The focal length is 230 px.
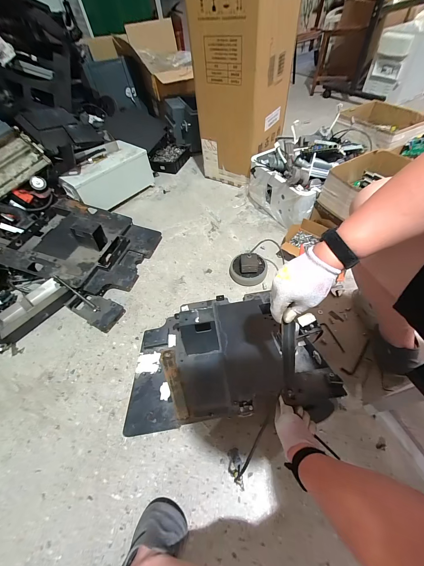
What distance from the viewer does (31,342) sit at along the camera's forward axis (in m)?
0.847

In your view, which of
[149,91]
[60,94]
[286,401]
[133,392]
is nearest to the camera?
[286,401]

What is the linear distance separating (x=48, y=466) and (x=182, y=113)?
65.58 inches

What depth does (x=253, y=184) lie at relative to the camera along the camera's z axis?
1141 mm

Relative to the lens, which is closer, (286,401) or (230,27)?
(286,401)

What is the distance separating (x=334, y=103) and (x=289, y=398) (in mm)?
2202

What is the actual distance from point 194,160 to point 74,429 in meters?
1.453

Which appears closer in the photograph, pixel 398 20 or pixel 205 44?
pixel 205 44

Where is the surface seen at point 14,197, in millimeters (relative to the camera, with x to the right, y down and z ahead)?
(-899, -391, 1059)

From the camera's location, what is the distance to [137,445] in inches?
25.10

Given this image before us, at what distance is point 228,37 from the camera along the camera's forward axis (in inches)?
31.49

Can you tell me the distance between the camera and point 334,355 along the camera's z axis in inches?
28.21

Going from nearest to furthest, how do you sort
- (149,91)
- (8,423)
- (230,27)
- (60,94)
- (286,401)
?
(286,401), (8,423), (230,27), (60,94), (149,91)

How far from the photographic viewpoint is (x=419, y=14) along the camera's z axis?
151.5cm

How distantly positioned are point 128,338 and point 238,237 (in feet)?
2.093

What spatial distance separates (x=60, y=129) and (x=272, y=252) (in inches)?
47.22

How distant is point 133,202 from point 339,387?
48.56 inches

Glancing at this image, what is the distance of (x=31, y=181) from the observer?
1078 mm

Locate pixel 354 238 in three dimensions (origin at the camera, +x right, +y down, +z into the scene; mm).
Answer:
(209, -65, 334)

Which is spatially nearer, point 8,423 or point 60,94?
point 8,423

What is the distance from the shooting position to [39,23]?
1.080 meters

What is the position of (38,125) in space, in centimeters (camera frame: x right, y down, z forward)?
(-83.9, -76.1, 111.9)

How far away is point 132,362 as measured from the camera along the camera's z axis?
77.6 centimetres
